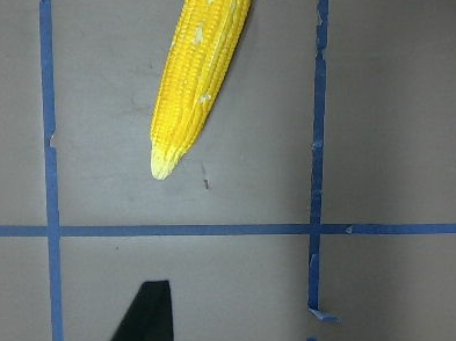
Operator: What translation, sideways and vertical only, points the jaws at the corn near <218, 0>?
Robot: 70mm left, 107mm up
Operator: How far must the jaws travel forward to reach the level of the corn near <218, 0>?
Robot: 284mm
